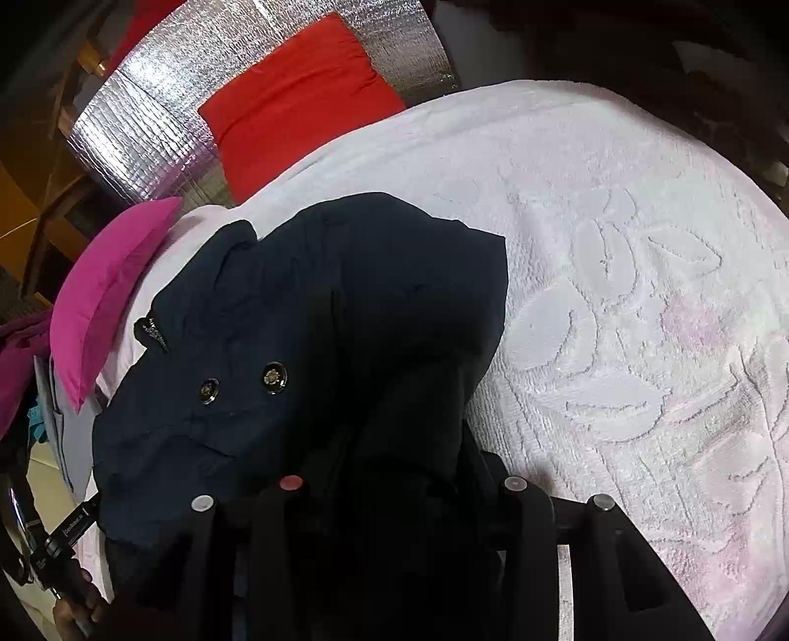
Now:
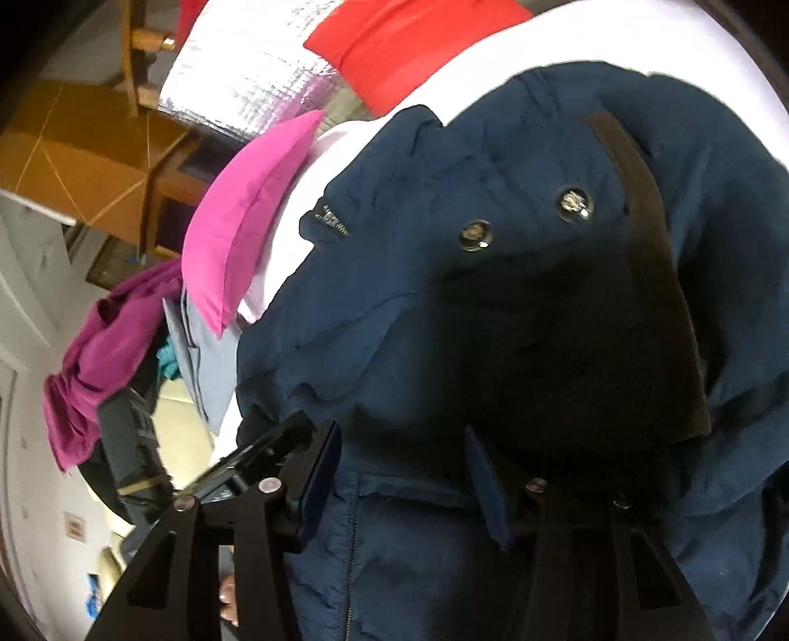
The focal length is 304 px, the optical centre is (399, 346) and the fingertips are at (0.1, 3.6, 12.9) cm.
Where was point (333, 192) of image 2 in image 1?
[159, 305]
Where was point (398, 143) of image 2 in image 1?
[212, 264]
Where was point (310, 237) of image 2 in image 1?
[143, 342]
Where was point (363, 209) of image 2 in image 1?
[177, 328]
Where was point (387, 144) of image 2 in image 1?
[205, 263]
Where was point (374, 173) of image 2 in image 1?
[189, 292]
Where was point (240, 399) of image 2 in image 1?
[95, 476]
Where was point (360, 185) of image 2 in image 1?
[178, 303]
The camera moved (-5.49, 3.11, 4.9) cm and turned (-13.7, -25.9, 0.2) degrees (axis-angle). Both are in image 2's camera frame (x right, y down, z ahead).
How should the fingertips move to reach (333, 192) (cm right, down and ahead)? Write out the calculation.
Same point in image 1: (159, 305)
Lens distortion: too large to triangulate
Depth by eye ~ 22.4 cm
Right of the camera ~ -5.5 cm
Down from the camera ~ -12.7 cm
Offset = (right, down, depth) - fingertips = (-5.5, -12.7, 22.4) - (0.1, 3.6, 12.9) = (-5.6, -16.3, 9.5) cm
If I closed now, would that point be between the fingertips? no
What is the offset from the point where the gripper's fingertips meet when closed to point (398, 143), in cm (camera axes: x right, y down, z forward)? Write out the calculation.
Same point in image 1: (212, 264)
Lens distortion: too large to triangulate
Depth by eye ~ 19.8 cm
Right of the camera ~ -0.1 cm
Down from the camera ~ -15.8 cm
Offset = (right, down, depth) - fingertips = (-0.1, -15.8, 19.8) - (0.1, 3.6, 12.9) = (-0.2, -19.4, 6.9) cm
If I closed now, would that point be between the fingertips? no
